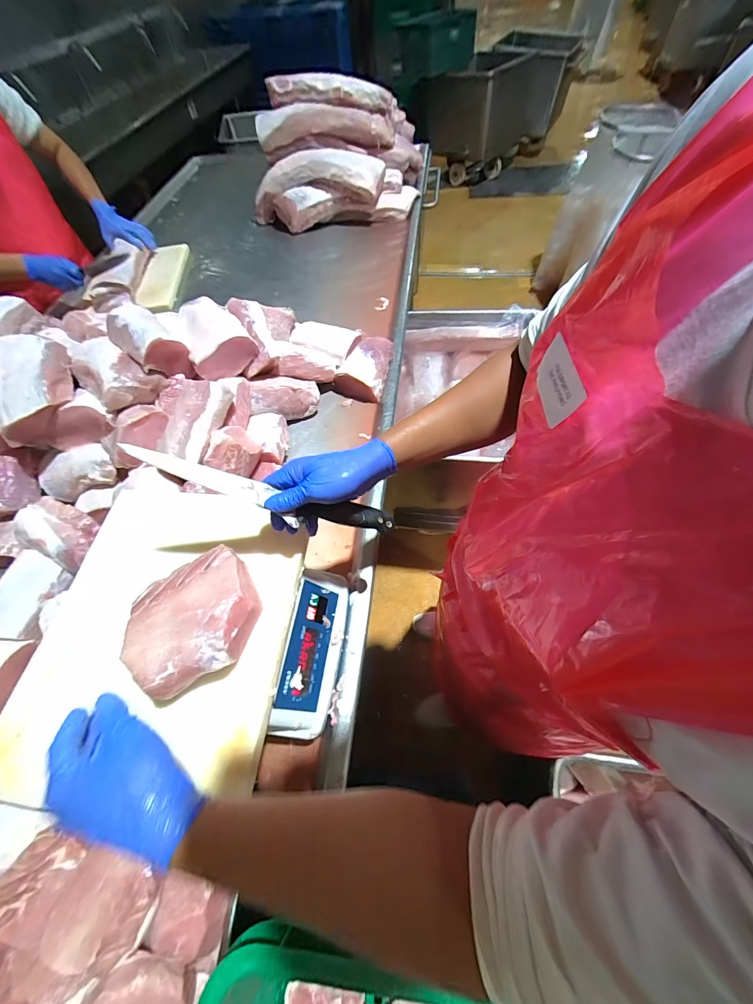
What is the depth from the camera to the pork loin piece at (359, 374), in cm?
86.7
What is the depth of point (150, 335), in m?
0.644
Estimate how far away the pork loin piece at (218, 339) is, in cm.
72.0
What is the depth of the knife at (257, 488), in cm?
41.1
